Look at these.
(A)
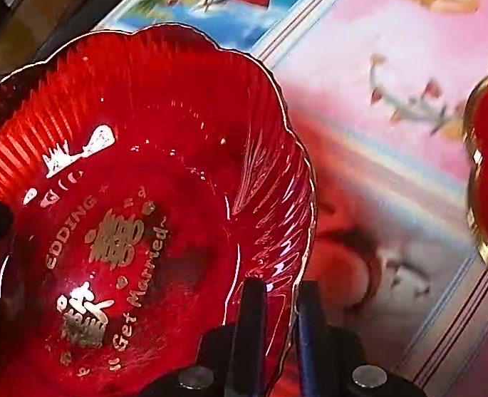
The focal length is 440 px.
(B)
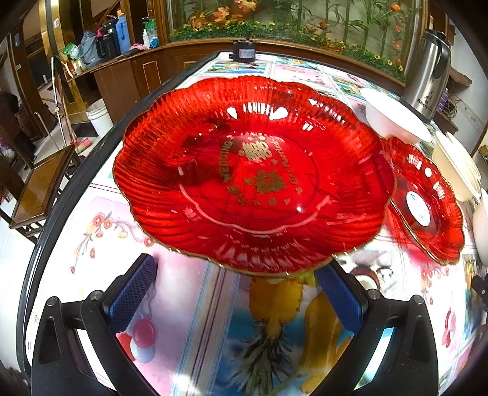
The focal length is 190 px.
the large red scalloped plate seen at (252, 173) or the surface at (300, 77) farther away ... surface at (300, 77)
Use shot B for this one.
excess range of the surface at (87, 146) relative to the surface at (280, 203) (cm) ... 128
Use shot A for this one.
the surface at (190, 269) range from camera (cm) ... 18
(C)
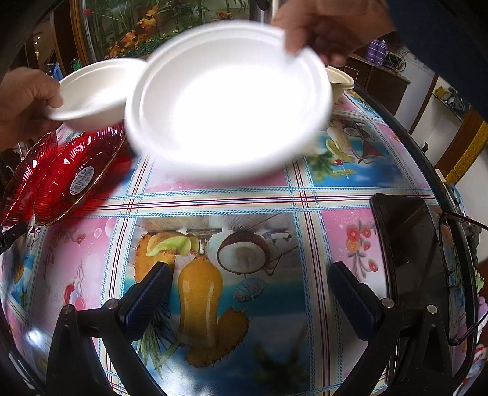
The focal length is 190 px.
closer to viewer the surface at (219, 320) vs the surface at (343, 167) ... surface at (219, 320)
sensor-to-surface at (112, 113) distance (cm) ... 17
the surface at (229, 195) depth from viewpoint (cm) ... 15
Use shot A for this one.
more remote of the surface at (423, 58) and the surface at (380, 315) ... surface at (423, 58)
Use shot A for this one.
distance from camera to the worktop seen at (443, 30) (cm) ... 19
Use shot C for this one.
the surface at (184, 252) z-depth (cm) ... 12
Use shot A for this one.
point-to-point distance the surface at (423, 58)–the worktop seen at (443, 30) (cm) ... 2
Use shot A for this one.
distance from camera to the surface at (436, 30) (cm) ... 19
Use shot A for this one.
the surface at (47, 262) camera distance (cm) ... 20
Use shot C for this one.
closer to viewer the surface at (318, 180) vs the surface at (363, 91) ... surface at (318, 180)
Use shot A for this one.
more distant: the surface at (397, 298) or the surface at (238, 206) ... surface at (238, 206)
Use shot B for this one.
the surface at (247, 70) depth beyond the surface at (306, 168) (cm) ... 17
